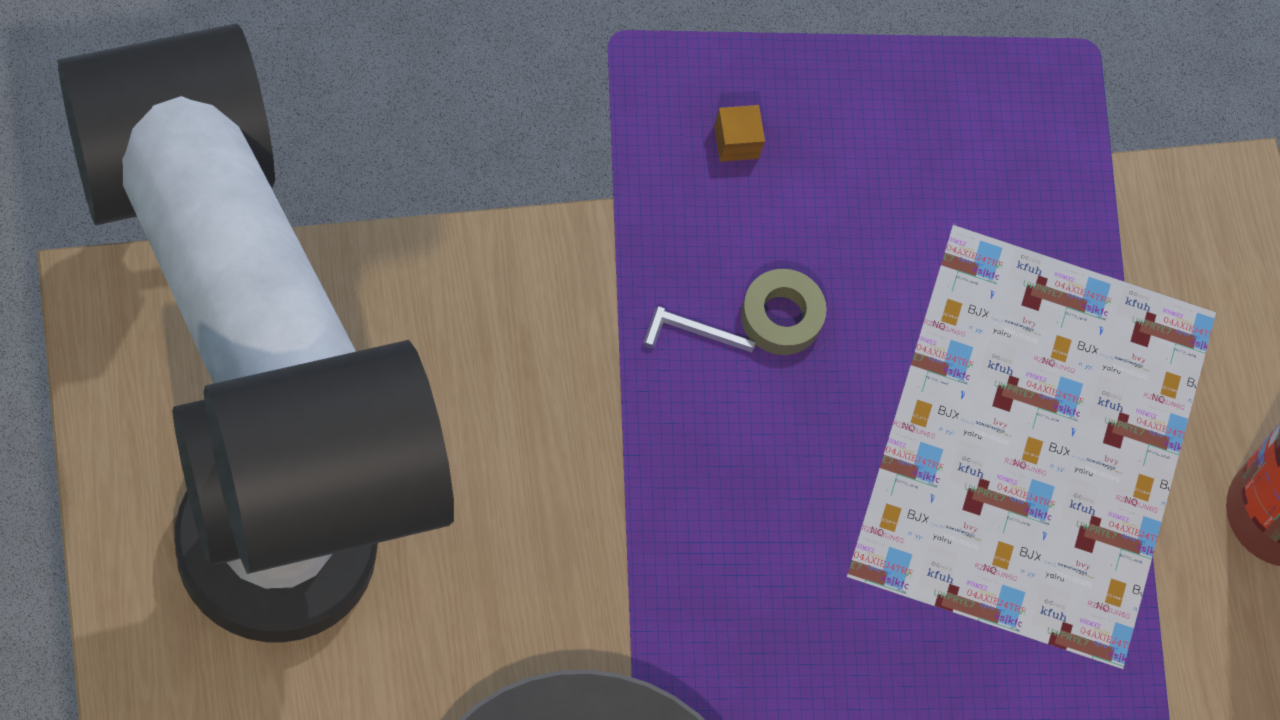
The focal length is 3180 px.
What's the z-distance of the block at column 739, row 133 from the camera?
239cm.
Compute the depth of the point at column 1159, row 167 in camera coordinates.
Maybe 245cm.
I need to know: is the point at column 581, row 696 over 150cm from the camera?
Yes.
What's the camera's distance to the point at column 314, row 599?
Depth: 221cm.
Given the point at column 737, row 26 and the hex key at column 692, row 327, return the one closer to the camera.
Should be the hex key at column 692, row 327.
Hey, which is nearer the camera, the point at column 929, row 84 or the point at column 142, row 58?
The point at column 142, row 58 is closest.
